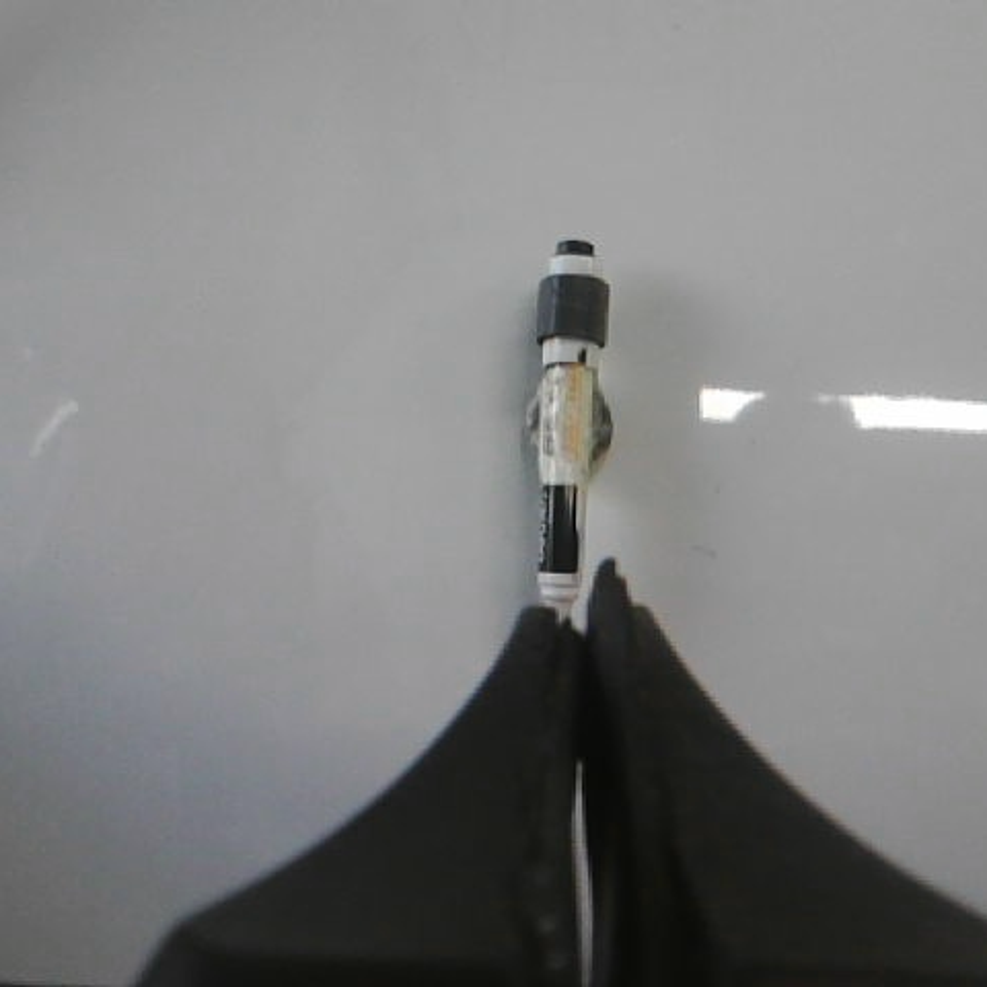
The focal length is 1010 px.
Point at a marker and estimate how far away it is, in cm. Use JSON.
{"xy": [572, 432], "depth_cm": 33.6}
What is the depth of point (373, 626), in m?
0.365
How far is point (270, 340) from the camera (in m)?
0.376
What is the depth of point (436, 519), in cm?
36.6
